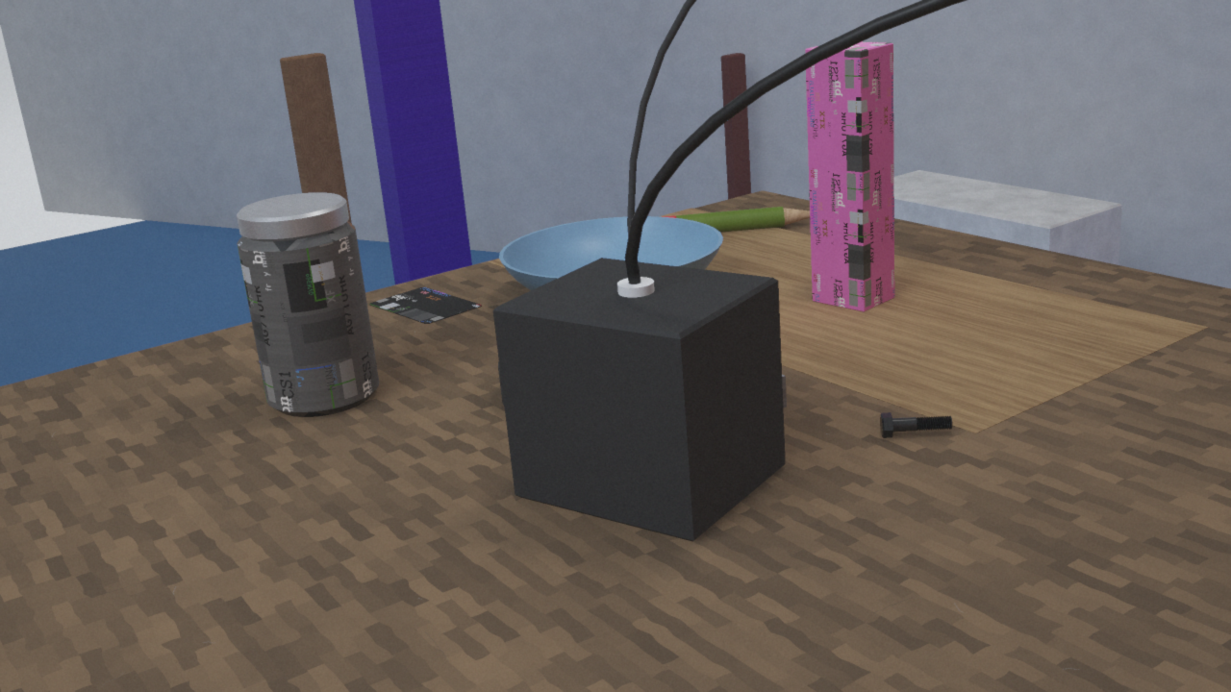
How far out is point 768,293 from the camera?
65.0 cm

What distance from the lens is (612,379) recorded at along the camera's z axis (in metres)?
0.616

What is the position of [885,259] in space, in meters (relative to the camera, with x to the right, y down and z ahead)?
(0.197, -0.063, 0.926)

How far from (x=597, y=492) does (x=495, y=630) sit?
0.109 m

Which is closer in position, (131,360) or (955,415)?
(955,415)

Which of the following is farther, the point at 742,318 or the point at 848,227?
the point at 848,227

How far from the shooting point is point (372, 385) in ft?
2.730

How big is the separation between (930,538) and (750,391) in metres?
0.114

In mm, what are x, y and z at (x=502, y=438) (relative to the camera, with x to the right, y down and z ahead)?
(-68, 56, 760)

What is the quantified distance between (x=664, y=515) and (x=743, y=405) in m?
0.070

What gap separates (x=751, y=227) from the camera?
1152 mm

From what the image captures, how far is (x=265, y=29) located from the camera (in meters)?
4.472

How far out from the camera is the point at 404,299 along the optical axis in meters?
1.041

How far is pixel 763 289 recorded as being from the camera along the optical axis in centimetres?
64.4

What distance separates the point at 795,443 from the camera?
2.363ft

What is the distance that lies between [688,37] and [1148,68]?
124.4 cm

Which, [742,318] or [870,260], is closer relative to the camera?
[742,318]
